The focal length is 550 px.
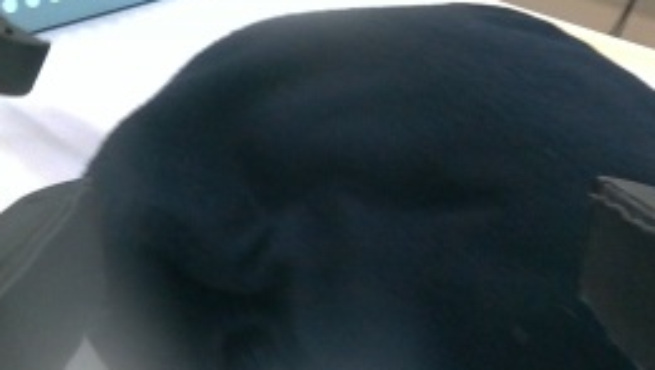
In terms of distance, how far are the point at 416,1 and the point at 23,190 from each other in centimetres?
33.6

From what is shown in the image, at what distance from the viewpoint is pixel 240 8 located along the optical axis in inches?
16.13

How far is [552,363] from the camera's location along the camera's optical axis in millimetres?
145

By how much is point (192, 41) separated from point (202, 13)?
48 mm

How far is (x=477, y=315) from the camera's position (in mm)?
145

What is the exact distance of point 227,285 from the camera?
0.162m

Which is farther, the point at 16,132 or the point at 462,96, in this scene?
the point at 16,132

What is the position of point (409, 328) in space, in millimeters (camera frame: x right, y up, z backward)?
(21, -38, -148)

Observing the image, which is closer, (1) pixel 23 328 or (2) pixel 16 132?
(1) pixel 23 328

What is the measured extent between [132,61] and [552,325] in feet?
0.915

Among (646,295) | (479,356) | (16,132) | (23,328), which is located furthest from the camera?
(16,132)

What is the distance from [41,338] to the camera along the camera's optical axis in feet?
0.230

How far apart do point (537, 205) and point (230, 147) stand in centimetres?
8.8

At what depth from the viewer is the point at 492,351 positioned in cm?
14.5

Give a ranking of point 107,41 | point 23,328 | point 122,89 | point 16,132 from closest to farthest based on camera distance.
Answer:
point 23,328
point 16,132
point 122,89
point 107,41

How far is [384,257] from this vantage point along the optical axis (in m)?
0.151

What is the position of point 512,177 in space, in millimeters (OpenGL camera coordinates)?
(49, 2, -148)

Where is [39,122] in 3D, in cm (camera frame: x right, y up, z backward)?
(-14.8, 3.2, -26.8)

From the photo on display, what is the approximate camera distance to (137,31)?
1.189 feet

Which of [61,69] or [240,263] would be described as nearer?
[240,263]

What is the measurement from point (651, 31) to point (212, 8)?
1.296 meters

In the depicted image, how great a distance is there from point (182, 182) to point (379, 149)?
0.059m

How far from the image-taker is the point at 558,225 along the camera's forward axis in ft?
0.478
